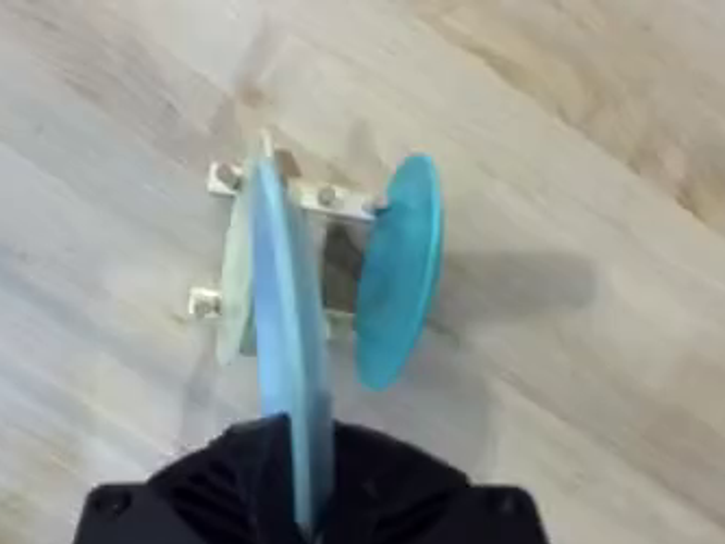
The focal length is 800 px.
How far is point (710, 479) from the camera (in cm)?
47.4
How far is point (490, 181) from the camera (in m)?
0.45
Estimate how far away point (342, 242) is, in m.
0.45
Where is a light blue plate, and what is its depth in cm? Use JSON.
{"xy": [401, 273], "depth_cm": 37.1}
